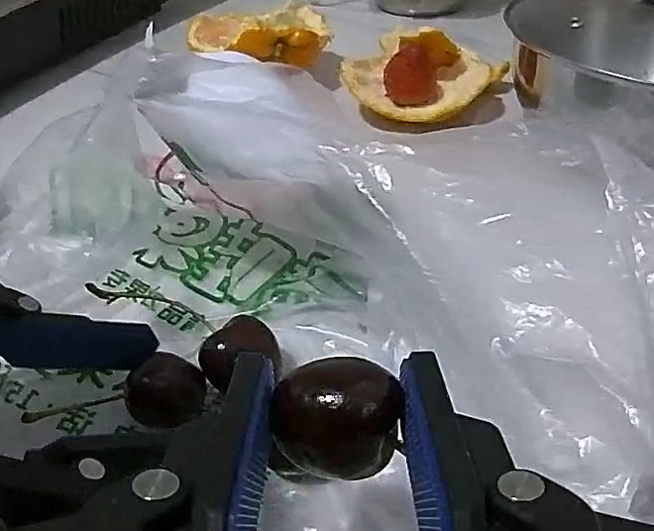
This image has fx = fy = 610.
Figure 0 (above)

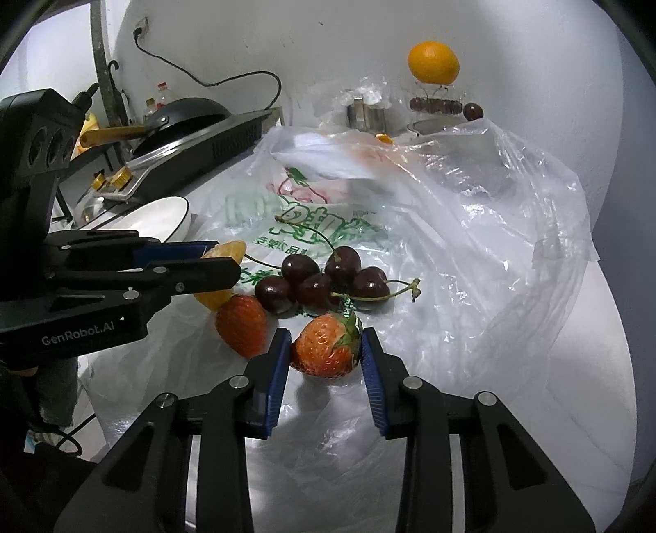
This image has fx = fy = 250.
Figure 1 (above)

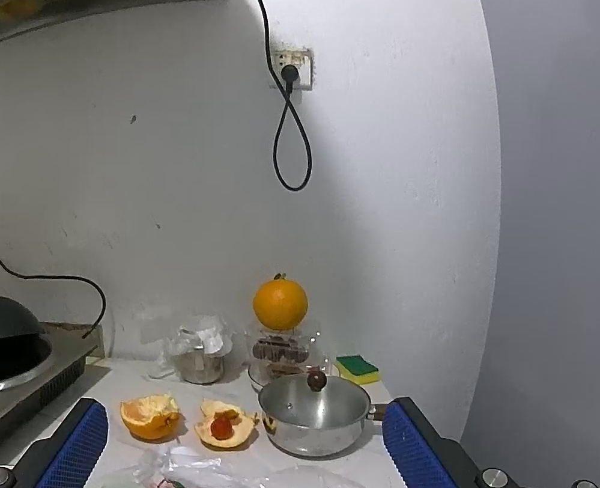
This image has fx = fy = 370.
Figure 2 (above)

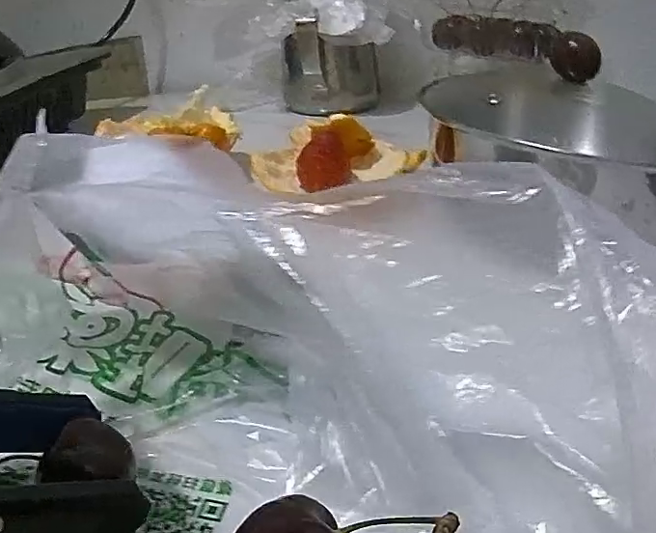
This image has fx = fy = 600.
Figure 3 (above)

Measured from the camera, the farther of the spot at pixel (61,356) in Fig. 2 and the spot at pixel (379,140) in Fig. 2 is the spot at pixel (379,140) in Fig. 2.
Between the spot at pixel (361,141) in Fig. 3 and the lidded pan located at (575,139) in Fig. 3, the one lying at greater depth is the spot at pixel (361,141) in Fig. 3.
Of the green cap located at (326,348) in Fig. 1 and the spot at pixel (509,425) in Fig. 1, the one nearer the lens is the spot at pixel (509,425) in Fig. 1.
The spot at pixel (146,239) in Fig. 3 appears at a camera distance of 18.4 centimetres.
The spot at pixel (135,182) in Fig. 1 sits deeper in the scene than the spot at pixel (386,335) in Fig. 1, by 14.0 centimetres.
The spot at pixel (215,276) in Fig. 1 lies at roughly 12.8 centimetres from the camera.
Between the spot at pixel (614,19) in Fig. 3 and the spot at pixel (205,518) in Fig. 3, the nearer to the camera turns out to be the spot at pixel (205,518) in Fig. 3.
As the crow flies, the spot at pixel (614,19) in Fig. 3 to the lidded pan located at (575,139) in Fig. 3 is 31.1 centimetres.
